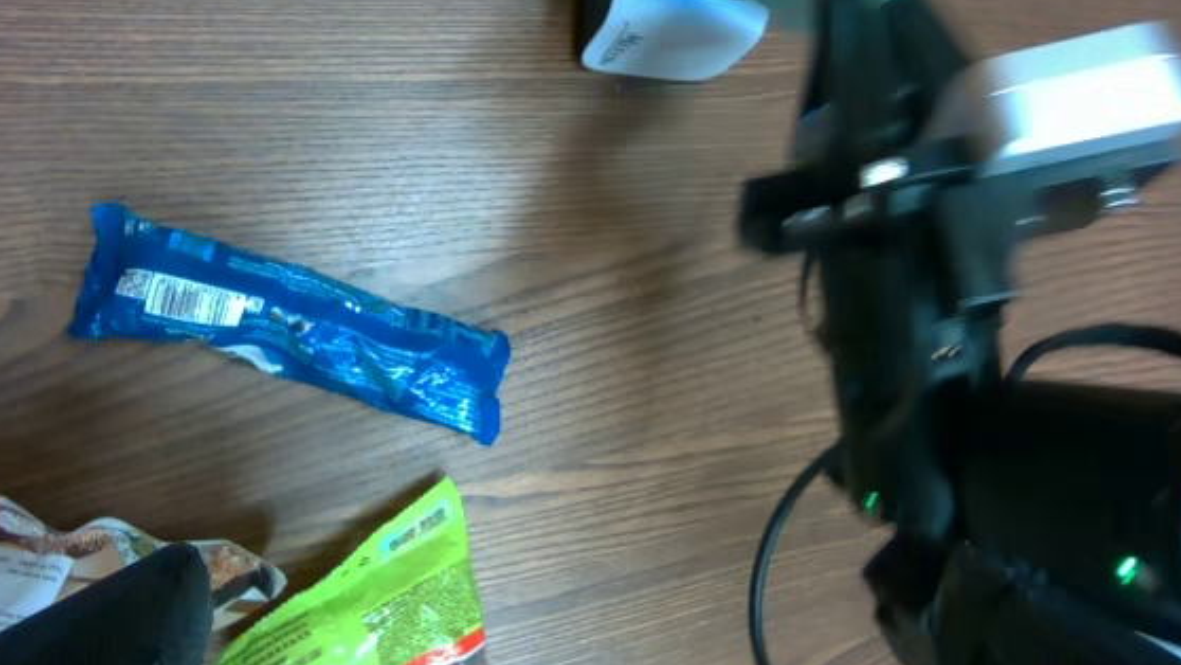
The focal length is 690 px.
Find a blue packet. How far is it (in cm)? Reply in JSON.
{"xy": [180, 286], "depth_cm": 28.6}
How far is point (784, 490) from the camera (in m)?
0.446
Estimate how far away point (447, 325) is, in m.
0.340
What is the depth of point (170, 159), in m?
0.311
